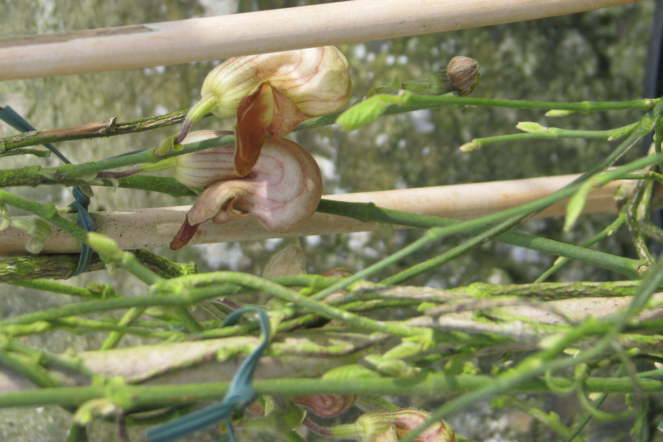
(1) How far into the scene is the blue plastic tie @ x=76, y=191, counting from the camera? Answer in a sentence.
Solution: By my estimate, the blue plastic tie @ x=76, y=191 is 19.1 cm from the camera.
(2) Which of the spot at pixel x=170, y=358 and the spot at pixel x=152, y=228 is at the front, depth-wise? Answer in a sentence.
Solution: Of the spot at pixel x=152, y=228 and the spot at pixel x=170, y=358, the one nearer the lens is the spot at pixel x=170, y=358.
(3) Tell me how far it is between the reddish brown petal @ x=261, y=124 and the curved flower tube @ x=272, y=96. Answer in a sentence.
Solution: The reddish brown petal @ x=261, y=124 and the curved flower tube @ x=272, y=96 are 0.7 cm apart.
(4) dist the blue plastic tie @ x=76, y=191 to the spot at pixel x=152, y=228? Reply in plain English.
Solution: Straight-line distance, the blue plastic tie @ x=76, y=191 to the spot at pixel x=152, y=228: 2.6 cm.
(5) What's the depth of the curved flower tube @ x=272, y=96 in this frame? Answer in a sentence.
Solution: Relative to the camera, the curved flower tube @ x=272, y=96 sits at a depth of 18.6 cm.
(6) Can you tell how far the reddish brown petal @ x=261, y=124 is from the camera? Answer in a sentence.
Solution: The z-distance from the camera to the reddish brown petal @ x=261, y=124 is 18.5 cm.
(7) I want to know how far the spot at pixel x=464, y=16 is from the camera. Answer in a sentence.
Solution: The estimated depth of the spot at pixel x=464, y=16 from the camera is 17.5 cm.
